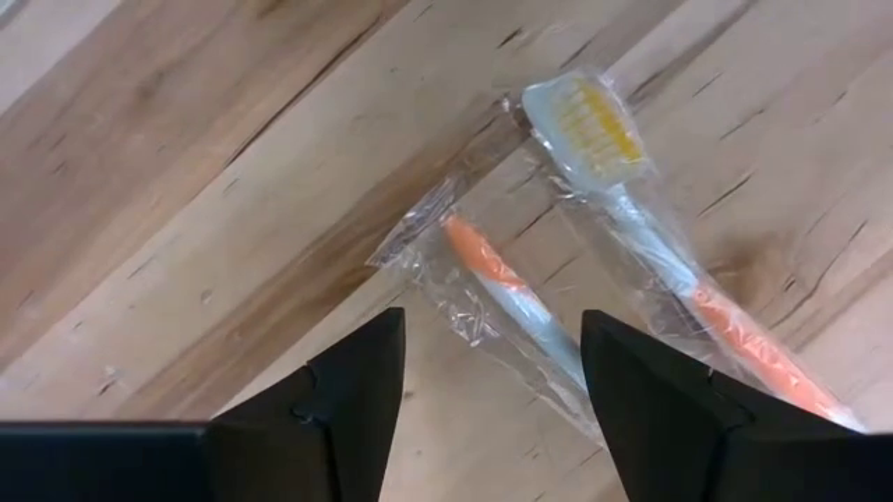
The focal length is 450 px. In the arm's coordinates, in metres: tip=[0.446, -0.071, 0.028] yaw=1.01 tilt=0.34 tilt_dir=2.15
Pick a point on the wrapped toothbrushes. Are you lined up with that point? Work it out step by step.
Wrapped toothbrushes: at (509, 301)
Spot straight below the gripper: (476, 320)
Error right in the picture: about 0.008 m
Error up in the picture: about 0.006 m
Picture right, in the arm's axes = (cos(yaw), sin(yaw)) = (cos(1.01), sin(1.01)) = (0.532, 0.847)
Picture up, in the arm's axes = (-sin(yaw), cos(yaw)) = (-0.847, 0.532)
Move = error right * picture right + error up * picture up = 0.008 * (0.532, 0.847) + 0.006 * (-0.847, 0.532) = (-0.001, 0.010) m
Goal = tip + move = (0.446, -0.071) + (-0.001, 0.010) = (0.445, -0.061) m
Length of the move = sqrt((-0.001)^2 + 0.010^2) = 0.010 m
Lined up (within 0.02 m)? 0.010 < 0.02, so yes
